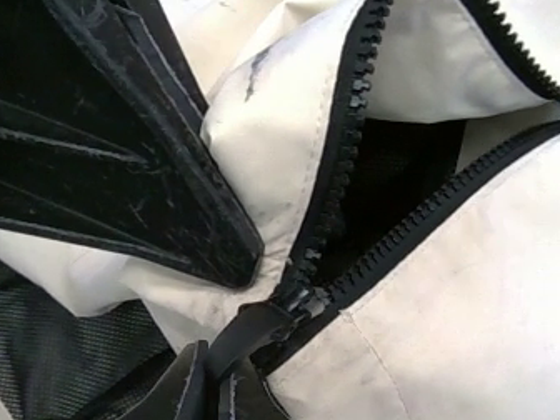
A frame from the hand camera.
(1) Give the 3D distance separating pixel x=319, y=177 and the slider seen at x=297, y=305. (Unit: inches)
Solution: ~1.1 inches.
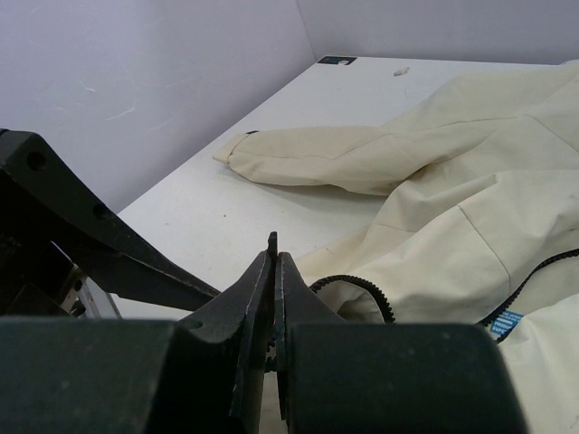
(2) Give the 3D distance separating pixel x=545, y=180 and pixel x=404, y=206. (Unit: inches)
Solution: ~4.9 inches.
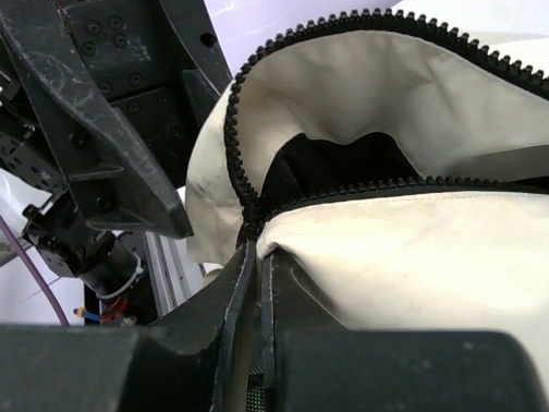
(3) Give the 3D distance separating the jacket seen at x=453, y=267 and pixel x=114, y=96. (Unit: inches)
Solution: ~6.3 inches.
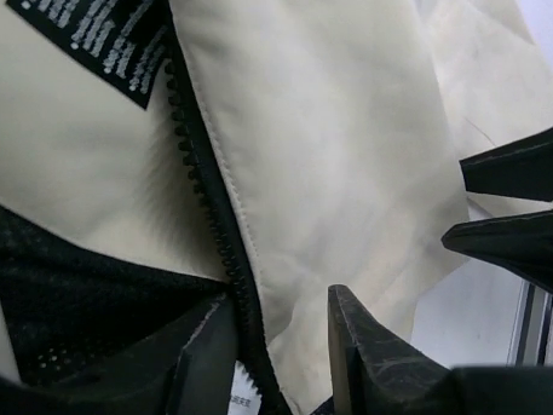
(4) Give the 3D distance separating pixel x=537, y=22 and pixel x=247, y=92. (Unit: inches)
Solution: ~15.2 inches.
